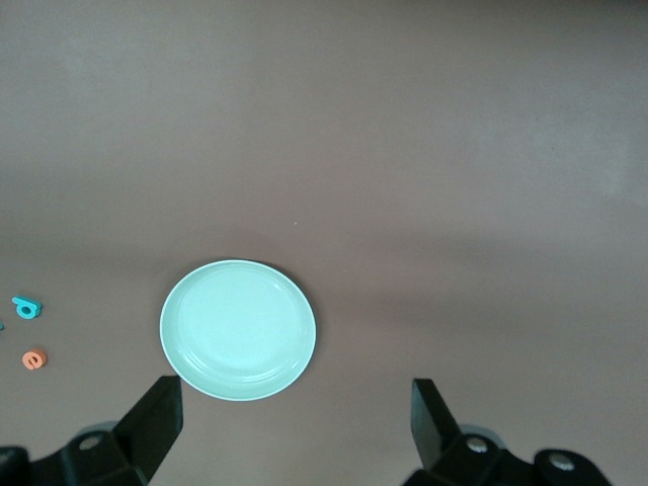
Q: Estimate, in the real 3D scene, the distance from the surface at x=291, y=70 to the empty green plate located at x=238, y=328.
(1) 99.7 cm (2) 57.3 cm (3) 33.0 cm (4) 19.0 cm
A: 3
Q: From where the camera sits, does the empty green plate located at x=238, y=328 lie nearer than the surface at x=191, y=80?
(1) No (2) Yes
A: 1
Q: Distance of the surface at x=326, y=88 from the lens?
(1) 15.5 cm (2) 77.1 cm (3) 26.4 cm (4) 45.1 cm
A: 4
